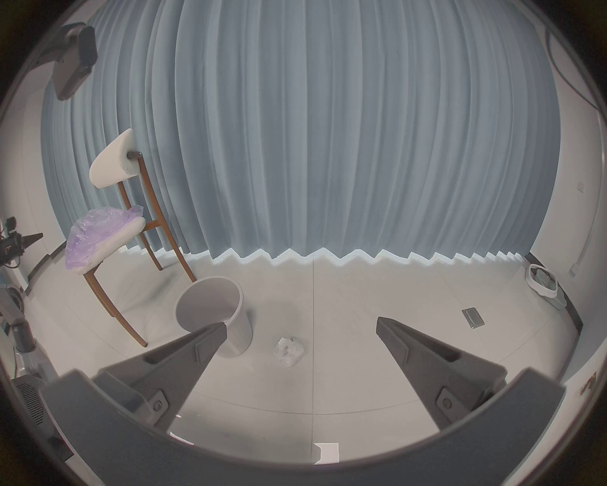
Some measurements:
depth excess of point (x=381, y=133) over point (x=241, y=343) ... 99 millimetres
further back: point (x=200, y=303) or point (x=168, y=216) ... point (x=168, y=216)
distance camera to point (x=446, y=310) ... 574 millimetres
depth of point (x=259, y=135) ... 569 millimetres
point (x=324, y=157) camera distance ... 657 millimetres
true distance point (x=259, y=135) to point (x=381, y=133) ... 500 millimetres
